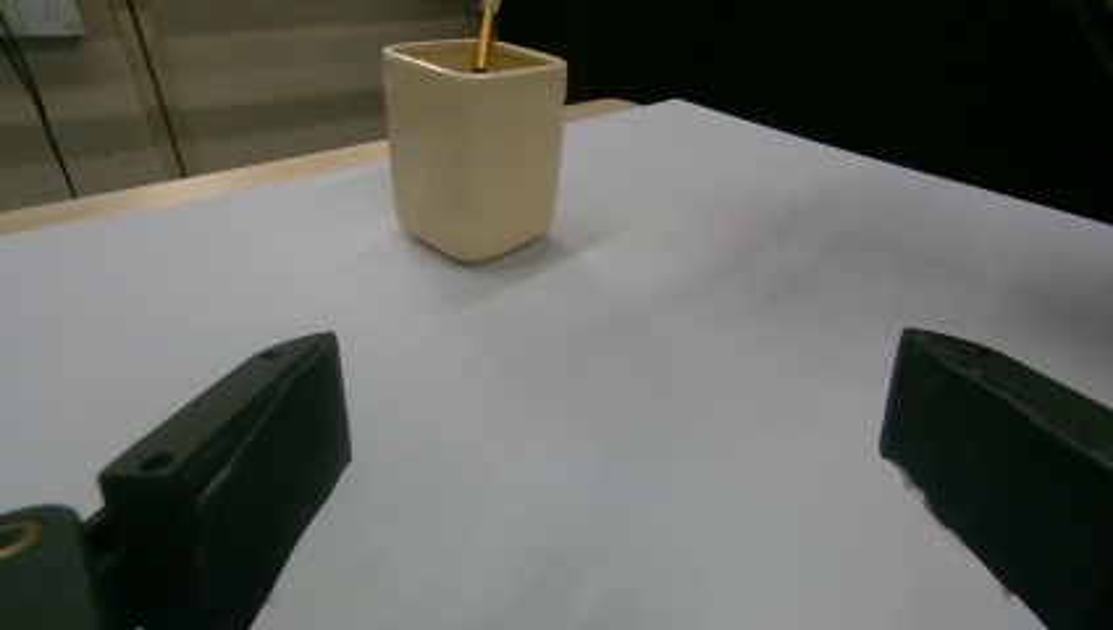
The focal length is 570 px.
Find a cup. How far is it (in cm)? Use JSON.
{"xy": [473, 124], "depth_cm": 28.5}
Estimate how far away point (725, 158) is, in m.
0.53
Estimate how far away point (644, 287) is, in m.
0.34
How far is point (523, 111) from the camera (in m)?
0.30
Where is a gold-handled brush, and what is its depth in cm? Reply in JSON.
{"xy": [484, 30], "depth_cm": 34.2}
